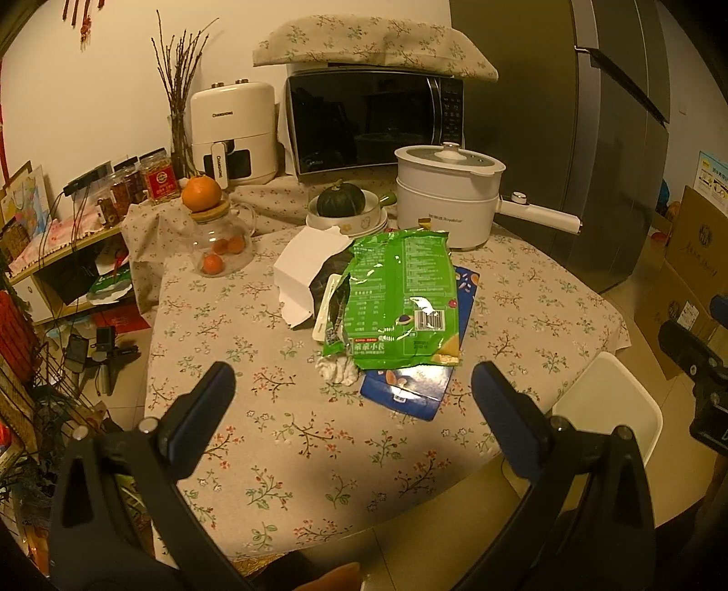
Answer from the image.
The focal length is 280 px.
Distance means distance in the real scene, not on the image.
Measured point to point, the point at x=181, y=163 and the point at x=451, y=459 are 93.8 cm apart.
Of the point at x=242, y=426 and the point at x=184, y=268, the one sitting further away is the point at x=184, y=268.
The distance between the lens and the point at x=347, y=73 is 48.8 cm.
Along the camera's viewing axis, the point at x=451, y=459 is 23.0 cm out.
From the viewpoint of this photo, the point at x=437, y=75 is 52.8 cm away.
As for the point at x=181, y=163 and the point at x=165, y=279, the farther away is the point at x=181, y=163.
